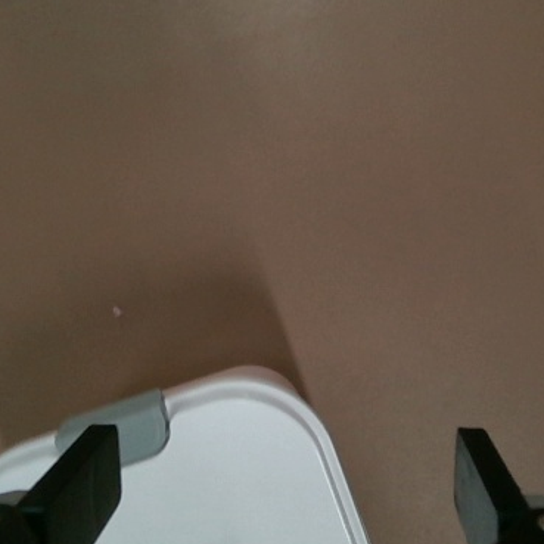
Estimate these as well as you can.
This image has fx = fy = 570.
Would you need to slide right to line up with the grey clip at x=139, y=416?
no
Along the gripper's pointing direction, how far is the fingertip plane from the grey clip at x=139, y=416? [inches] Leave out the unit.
6.4
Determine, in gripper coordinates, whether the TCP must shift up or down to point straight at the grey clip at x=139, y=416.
down
